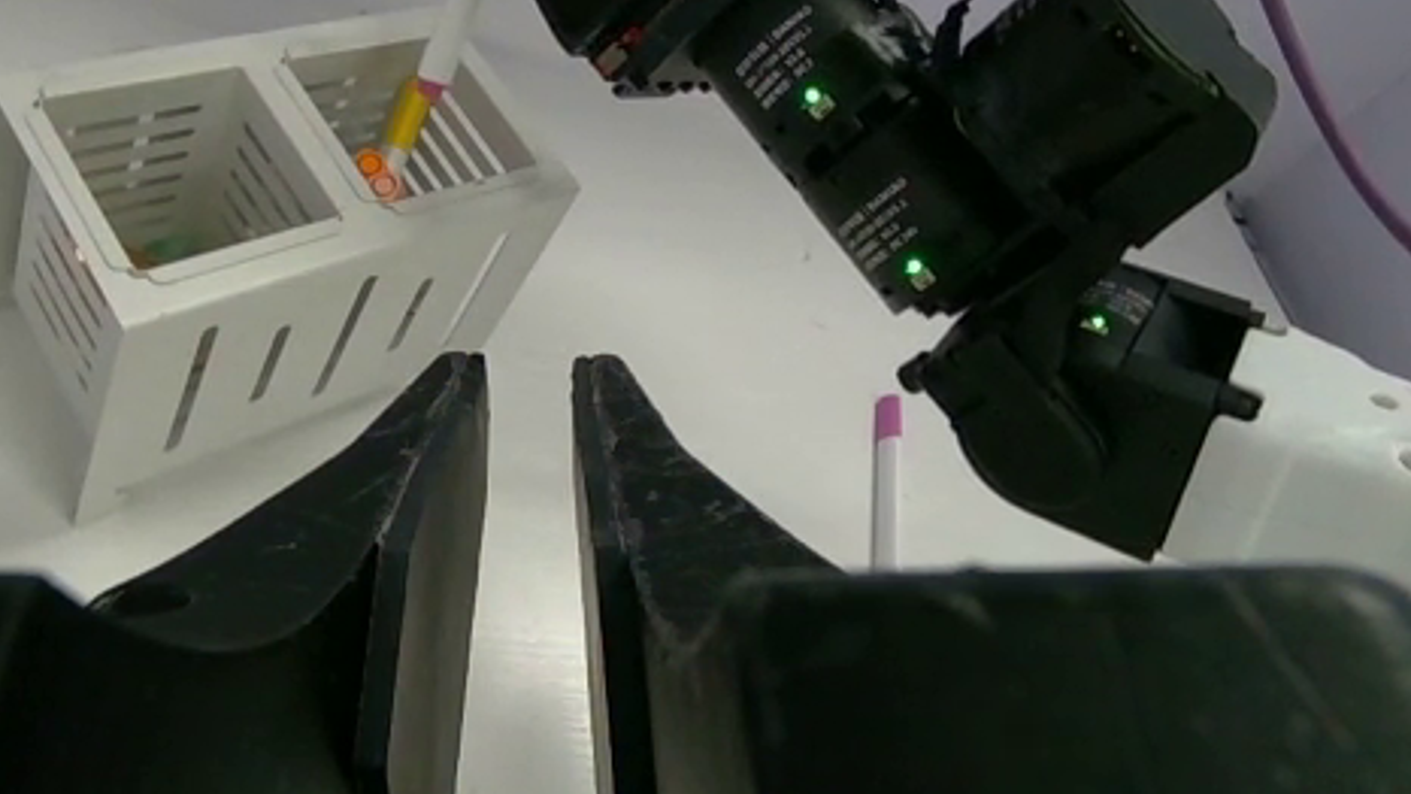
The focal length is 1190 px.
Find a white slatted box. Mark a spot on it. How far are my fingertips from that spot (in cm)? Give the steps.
Where the fingertips would meet: pixel (525, 374), depth ≈ 14.9 cm
White slatted box: pixel (304, 295), depth ≈ 40.1 cm
Forward = object depth − fingertip depth = 40.1 − 14.9 = 25.2 cm
Right of the fingertips ≈ -8.5 cm
Down from the fingertips ≈ 0.1 cm
Distance = √(forward² + right² + down²) = √(25.2² + (-8.5)² + 0.1²) = 26.6 cm
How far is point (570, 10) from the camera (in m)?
0.383
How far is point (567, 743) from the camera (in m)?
0.453
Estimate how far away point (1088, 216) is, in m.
0.314
